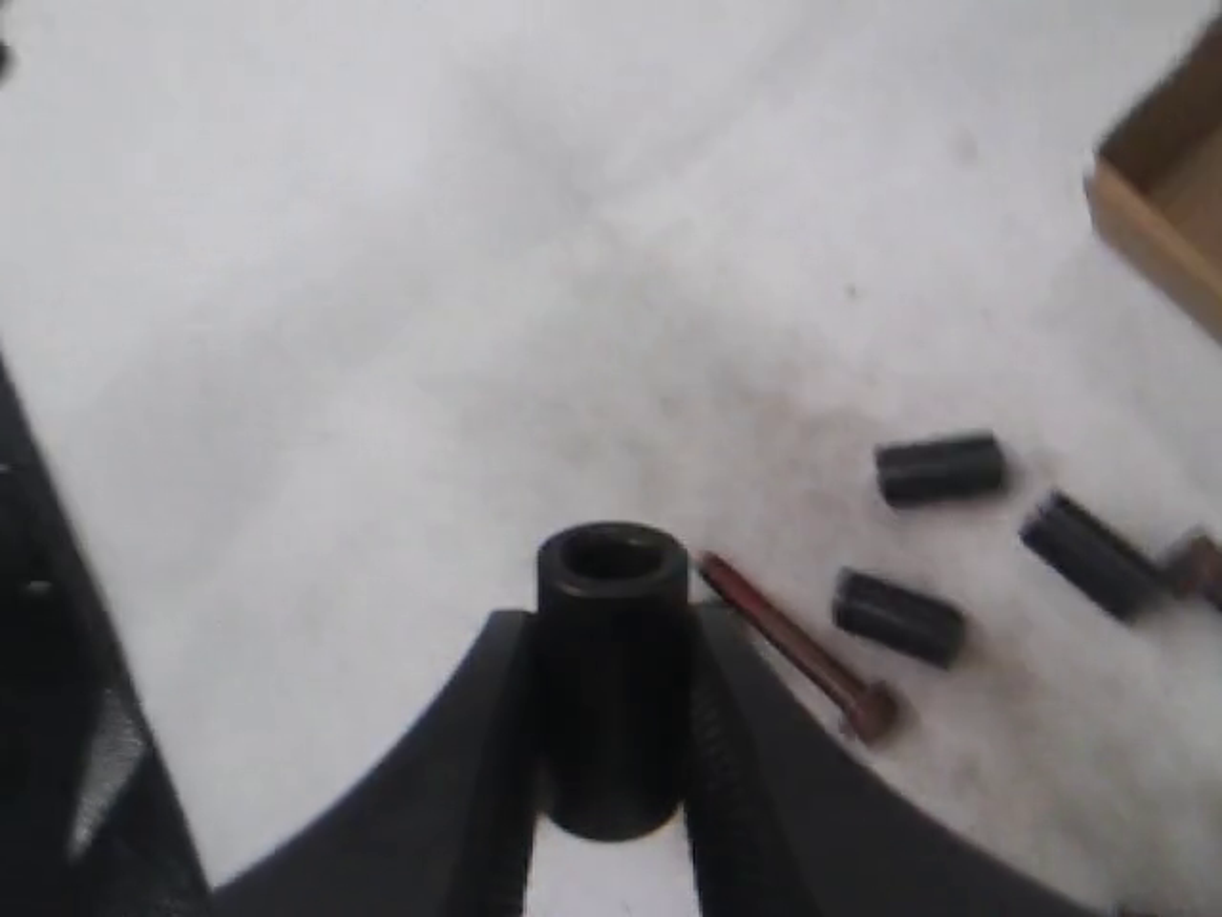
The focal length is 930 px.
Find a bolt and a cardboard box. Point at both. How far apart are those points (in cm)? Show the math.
Bolt: pixel (867, 705), depth ≈ 28.0 cm
Cardboard box: pixel (1156, 180), depth ≈ 26.9 cm
Gap in the image plane ≈ 17.3 cm
Depth gap = 28.0 - 26.9 = 1.1 cm
Distance = √(gap in the image plane² + depth gap²) = √(17.3² + 1.1²) = 17.3 cm
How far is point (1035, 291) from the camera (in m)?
0.290
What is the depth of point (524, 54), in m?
0.392
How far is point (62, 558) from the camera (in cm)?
46.9
